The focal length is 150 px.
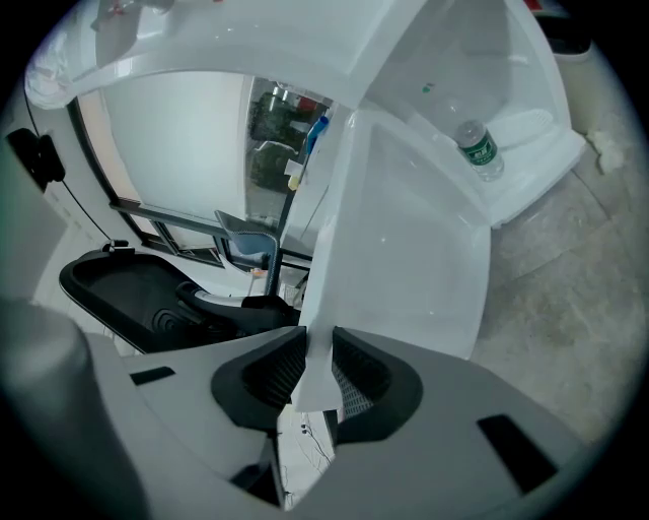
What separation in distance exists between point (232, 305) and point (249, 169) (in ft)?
3.218

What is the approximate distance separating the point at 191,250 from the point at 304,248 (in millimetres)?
2095

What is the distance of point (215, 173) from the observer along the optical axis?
90.5cm

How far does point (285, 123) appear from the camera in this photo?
734 mm

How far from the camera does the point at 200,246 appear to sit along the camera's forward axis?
73.07 inches

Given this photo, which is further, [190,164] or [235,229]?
[190,164]

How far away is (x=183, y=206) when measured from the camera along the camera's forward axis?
115.7 centimetres

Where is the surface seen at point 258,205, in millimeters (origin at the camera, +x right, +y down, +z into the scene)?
(-564, -434, 1254)

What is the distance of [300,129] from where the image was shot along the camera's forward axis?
77.2 cm

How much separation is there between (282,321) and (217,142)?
1082mm

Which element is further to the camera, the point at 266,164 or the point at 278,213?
the point at 278,213

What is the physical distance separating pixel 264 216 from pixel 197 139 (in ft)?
2.737

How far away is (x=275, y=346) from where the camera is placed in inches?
2.90

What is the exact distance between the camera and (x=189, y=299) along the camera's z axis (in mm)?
352

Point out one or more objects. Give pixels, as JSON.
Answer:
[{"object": "cabinet", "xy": [527, 132]}, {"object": "door", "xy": [406, 254]}]

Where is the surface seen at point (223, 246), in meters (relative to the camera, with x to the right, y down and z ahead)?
(-1.188, -0.105, 1.659)

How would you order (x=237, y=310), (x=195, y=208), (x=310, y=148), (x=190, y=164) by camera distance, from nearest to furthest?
(x=237, y=310) → (x=310, y=148) → (x=190, y=164) → (x=195, y=208)

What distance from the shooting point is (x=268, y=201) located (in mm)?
1232
